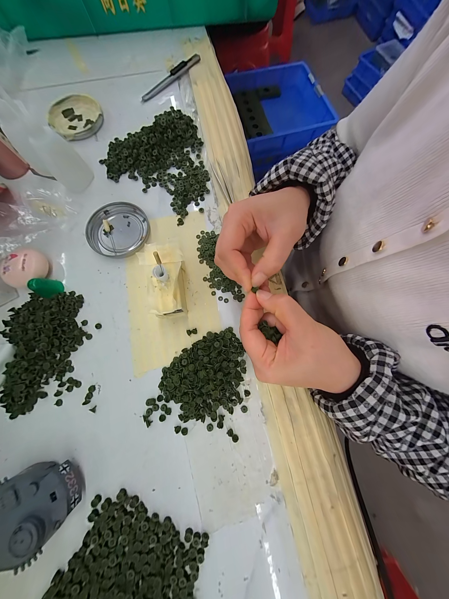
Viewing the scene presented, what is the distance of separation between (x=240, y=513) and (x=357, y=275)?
267mm

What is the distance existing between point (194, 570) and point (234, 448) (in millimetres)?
101

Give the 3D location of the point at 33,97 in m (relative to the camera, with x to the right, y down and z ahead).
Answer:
(-0.324, -0.342, 0.321)

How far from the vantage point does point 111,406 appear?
8.26 inches

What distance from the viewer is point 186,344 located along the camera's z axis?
22.5cm

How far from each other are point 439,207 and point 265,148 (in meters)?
0.802

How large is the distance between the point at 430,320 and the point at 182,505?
27.8 centimetres

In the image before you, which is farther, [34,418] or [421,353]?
[34,418]

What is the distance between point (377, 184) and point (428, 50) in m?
0.095

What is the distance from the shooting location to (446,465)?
0.178 metres

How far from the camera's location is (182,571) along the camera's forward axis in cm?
17.4

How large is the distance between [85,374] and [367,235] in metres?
0.334

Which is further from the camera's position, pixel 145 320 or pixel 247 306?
pixel 145 320

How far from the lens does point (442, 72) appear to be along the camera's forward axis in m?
0.142

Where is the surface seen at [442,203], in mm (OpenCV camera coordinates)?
(159, -70, 138)

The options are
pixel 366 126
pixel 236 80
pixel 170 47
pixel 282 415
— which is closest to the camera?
pixel 282 415

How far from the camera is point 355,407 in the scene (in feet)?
0.488

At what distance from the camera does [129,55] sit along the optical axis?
0.342m

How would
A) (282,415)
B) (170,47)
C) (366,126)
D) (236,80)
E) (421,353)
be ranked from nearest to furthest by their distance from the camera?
1. (421,353)
2. (282,415)
3. (366,126)
4. (170,47)
5. (236,80)

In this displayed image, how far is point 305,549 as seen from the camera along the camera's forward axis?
182mm

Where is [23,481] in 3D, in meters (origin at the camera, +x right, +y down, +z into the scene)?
(-0.182, 0.166, 0.172)

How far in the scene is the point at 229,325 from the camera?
0.231 m

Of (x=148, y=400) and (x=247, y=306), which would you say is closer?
(x=247, y=306)
